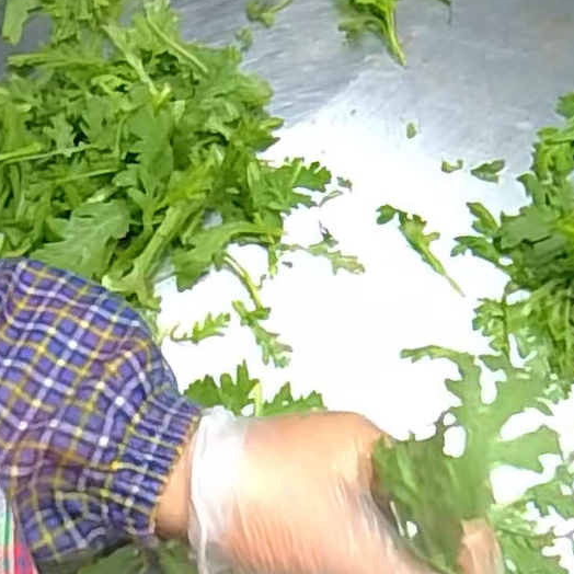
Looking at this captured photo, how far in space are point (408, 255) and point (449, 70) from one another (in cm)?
15.4

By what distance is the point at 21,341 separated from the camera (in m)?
0.326

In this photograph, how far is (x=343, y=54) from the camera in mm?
569

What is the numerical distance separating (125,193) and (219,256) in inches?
3.04

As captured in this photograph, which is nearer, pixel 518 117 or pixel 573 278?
pixel 573 278

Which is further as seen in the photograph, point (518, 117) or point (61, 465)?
point (518, 117)

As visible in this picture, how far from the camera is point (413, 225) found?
0.515 metres

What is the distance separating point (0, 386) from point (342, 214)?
0.899 feet

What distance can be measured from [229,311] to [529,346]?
0.586ft

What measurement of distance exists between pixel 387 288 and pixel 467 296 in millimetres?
48

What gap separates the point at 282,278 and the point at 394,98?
0.531 feet

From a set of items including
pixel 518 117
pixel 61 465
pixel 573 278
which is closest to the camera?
pixel 61 465

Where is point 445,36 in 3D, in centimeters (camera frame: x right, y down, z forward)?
(11.9, -19.0, 57.8)

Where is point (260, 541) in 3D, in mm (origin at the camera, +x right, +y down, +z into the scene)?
(-11, 91, 306)

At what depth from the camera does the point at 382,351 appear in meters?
0.489

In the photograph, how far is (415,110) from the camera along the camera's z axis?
1.818 ft

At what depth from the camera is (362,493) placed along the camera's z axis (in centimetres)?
32.1

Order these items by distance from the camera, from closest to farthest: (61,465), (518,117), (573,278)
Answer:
(61,465) → (573,278) → (518,117)

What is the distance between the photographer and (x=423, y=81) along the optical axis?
0.562 meters

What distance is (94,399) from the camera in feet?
1.006

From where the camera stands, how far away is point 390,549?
31.8cm

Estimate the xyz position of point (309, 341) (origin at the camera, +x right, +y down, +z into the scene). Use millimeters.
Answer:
(12, 30, 489)

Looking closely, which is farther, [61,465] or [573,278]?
[573,278]
